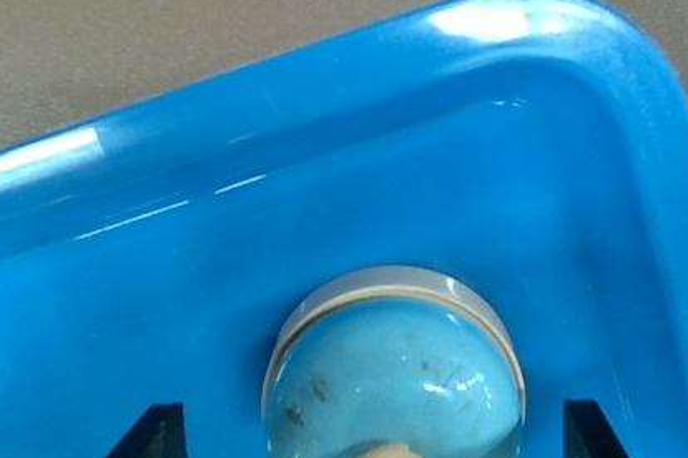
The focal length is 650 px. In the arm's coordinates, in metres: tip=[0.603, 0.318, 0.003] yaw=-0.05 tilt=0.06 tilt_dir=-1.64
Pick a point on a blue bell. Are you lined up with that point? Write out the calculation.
Blue bell: at (391, 427)
Spot straight below the gripper: (373, 413)
Error right in the picture ≈ 0.005 m
Error up in the picture ≈ 0.015 m (measured in the arm's xy plane; from this camera angle, the point appears below the landing spot)
Picture right, in the arm's axes = (cos(yaw), sin(yaw)) = (cos(-0.05), sin(-0.05)) = (0.999, -0.050)
Picture up, in the arm's axes = (-sin(yaw), cos(yaw)) = (0.050, 0.999)
Move = error right × picture right + error up × picture up = 0.005 × (0.999, -0.050) + 0.015 × (0.050, 0.999) = (0.006, 0.015) m
New position = tip + move = (0.603, 0.318) + (0.006, 0.015) = (0.609, 0.333) m
Distance to move = √(0.006² + 0.015²) = 0.016 m
Lined up (within 0.02 m)? 0.016 < 0.02, so yes
